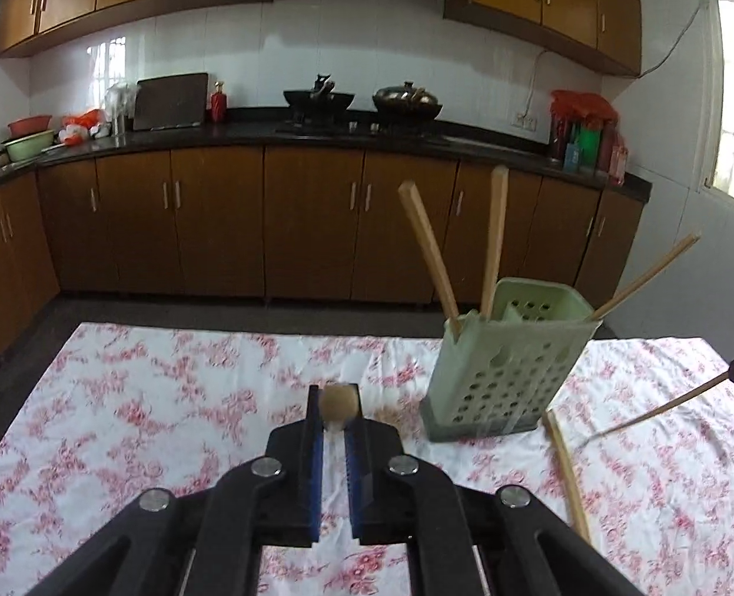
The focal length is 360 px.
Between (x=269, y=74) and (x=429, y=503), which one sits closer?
(x=429, y=503)

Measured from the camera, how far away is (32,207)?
1.062 m

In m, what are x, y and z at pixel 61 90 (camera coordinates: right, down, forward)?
(-1.743, -1.258, 1.275)

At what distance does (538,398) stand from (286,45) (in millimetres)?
1832

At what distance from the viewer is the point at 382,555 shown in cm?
21.1

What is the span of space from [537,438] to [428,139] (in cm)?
134.7

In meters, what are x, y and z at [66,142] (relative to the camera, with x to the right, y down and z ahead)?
(-1.535, -0.841, 1.268)

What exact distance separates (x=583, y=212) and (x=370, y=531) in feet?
5.875

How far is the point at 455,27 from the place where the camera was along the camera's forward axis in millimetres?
1458

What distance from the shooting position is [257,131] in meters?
1.285

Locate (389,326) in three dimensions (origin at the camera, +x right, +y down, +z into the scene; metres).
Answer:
(0.098, 0.119, 1.537)

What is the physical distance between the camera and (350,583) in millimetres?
190

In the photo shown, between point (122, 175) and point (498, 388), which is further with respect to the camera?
point (122, 175)

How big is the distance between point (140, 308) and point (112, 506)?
1.475 meters

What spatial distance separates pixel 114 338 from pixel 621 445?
0.616 m

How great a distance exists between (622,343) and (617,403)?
0.572ft

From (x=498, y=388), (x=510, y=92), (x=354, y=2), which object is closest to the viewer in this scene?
(x=498, y=388)

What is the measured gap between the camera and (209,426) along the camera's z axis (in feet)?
0.950

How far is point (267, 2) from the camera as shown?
1289 mm

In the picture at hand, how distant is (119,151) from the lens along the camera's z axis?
109.6 cm

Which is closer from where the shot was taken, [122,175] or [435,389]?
[435,389]

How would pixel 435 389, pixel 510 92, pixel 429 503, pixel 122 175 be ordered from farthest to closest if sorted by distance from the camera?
pixel 510 92
pixel 122 175
pixel 435 389
pixel 429 503

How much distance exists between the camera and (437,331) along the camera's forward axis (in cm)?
153.9
